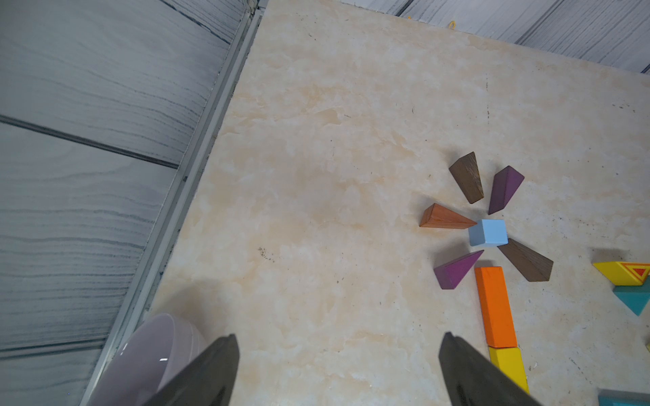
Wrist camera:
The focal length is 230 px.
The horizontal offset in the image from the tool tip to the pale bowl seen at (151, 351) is 195 millimeters left.
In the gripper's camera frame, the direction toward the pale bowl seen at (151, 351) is down.
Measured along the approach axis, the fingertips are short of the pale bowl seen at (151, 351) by 94 millimeters.
